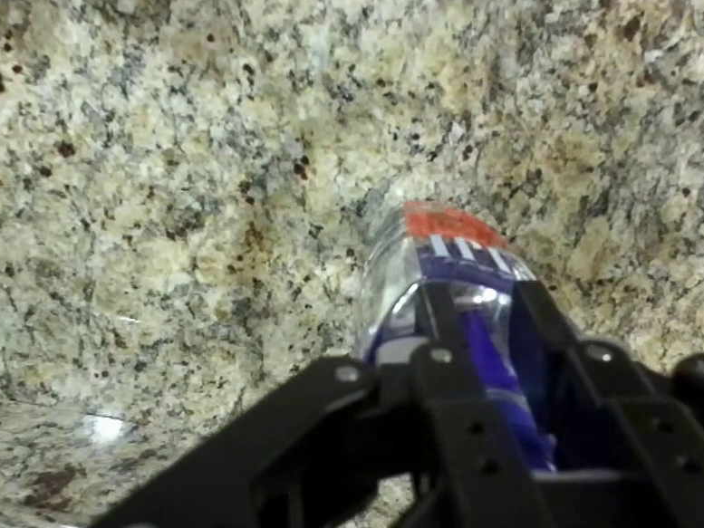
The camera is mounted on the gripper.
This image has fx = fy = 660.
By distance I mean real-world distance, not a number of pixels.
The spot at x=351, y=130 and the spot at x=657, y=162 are 5.5 inches apart.
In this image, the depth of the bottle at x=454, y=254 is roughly 7.7 inches.
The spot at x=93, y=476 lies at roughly 11.6 inches from the camera.
